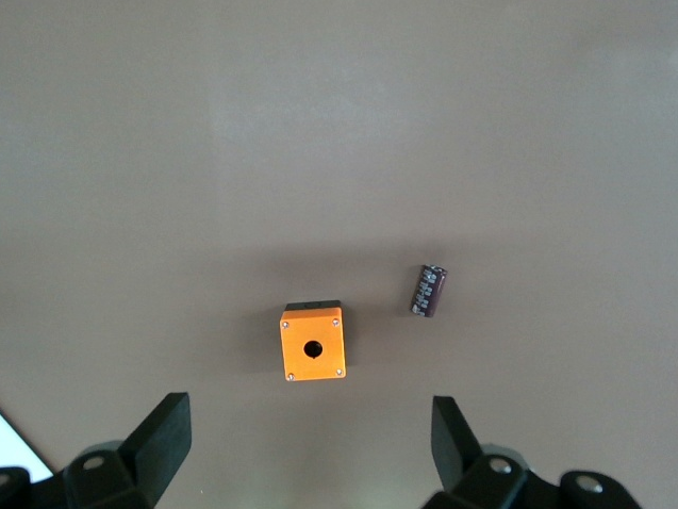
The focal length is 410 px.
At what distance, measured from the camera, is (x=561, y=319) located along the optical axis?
54.1 cm

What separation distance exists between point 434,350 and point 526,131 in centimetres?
30.0

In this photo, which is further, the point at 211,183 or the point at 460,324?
the point at 460,324

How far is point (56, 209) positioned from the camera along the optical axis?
51.1 cm

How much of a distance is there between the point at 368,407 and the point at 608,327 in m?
0.34

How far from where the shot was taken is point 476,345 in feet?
1.80

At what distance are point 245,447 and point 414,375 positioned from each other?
26.0 cm

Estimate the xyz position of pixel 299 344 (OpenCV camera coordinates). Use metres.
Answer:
(-0.046, 0.105, 0.481)

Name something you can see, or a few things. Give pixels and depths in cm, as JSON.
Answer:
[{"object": "orange cube", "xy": [313, 342], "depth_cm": 49.0}]

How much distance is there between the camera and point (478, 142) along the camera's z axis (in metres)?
0.50

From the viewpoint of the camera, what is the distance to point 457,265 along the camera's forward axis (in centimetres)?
52.6

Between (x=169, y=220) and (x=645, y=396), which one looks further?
(x=645, y=396)

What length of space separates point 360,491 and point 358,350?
0.726 ft

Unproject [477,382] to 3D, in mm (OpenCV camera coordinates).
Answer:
(189, 176, 559)

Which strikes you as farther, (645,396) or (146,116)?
(645,396)

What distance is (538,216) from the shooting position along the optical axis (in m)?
0.51

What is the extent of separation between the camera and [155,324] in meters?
0.54

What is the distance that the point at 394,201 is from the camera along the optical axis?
0.51 m
